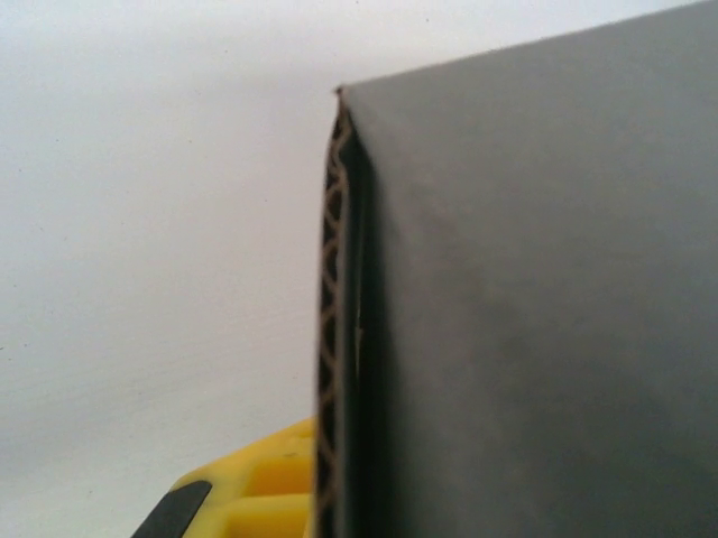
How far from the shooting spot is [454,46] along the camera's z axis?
0.314 meters

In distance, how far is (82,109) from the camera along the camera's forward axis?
0.734 ft

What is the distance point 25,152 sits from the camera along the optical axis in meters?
0.208

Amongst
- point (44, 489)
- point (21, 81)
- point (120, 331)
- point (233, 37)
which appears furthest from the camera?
point (233, 37)

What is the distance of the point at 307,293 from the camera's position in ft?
0.708

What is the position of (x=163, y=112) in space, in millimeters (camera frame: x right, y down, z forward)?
(-103, -84, 235)

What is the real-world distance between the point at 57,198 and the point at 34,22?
0.364 feet

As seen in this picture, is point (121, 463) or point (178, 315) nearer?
point (121, 463)

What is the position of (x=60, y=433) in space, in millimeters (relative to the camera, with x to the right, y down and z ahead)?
(-115, 64, 169)

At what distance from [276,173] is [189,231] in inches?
2.22

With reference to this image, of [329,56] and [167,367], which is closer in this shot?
[167,367]

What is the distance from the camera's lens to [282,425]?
189 millimetres

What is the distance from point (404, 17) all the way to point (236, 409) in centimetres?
28.4

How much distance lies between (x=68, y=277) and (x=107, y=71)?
12.0cm

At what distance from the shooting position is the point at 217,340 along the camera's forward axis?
0.646 feet

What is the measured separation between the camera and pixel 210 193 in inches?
8.79

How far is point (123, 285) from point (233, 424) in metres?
0.079

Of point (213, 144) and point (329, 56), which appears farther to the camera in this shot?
point (329, 56)

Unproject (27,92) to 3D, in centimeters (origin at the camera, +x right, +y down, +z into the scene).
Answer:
(-16.5, -8.9, 22.0)

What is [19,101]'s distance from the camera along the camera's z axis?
217 millimetres

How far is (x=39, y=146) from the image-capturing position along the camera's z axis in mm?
211

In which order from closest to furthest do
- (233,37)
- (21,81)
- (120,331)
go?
(120,331)
(21,81)
(233,37)

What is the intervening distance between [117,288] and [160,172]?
0.064 metres
